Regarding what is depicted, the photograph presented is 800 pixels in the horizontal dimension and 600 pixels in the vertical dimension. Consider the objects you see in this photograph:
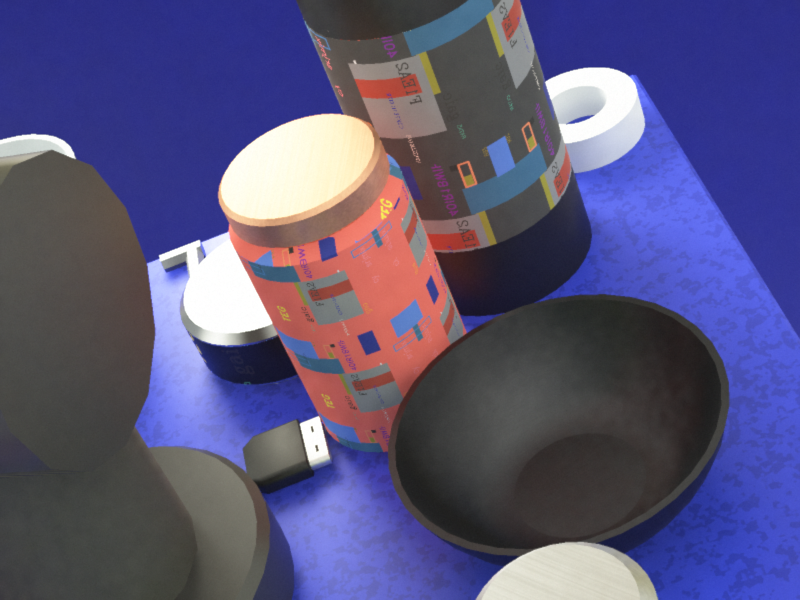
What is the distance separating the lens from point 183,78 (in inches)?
99.28

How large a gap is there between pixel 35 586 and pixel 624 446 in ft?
0.770

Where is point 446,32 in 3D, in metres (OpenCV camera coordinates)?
(0.019, -0.107, 0.626)

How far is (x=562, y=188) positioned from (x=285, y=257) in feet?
0.514

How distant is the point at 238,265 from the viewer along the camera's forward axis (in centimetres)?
75.2

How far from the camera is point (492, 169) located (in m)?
0.670

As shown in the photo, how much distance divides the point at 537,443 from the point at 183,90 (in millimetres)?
1929

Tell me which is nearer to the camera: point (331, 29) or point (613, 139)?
point (331, 29)

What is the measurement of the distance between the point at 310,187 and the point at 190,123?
6.059 ft

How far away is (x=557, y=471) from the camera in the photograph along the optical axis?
63.2 centimetres

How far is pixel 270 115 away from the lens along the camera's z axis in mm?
2353

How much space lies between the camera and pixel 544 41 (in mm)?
2262

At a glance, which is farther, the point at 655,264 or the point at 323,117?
the point at 655,264

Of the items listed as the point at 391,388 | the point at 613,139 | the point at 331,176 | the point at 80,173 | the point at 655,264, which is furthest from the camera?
the point at 613,139

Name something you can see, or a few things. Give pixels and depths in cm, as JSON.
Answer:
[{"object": "plug", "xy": [287, 454], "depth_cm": 68.2}]

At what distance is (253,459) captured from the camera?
0.687 metres

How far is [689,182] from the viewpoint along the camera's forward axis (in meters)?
0.746

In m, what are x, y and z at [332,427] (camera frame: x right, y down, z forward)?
(-0.029, 0.055, 0.675)
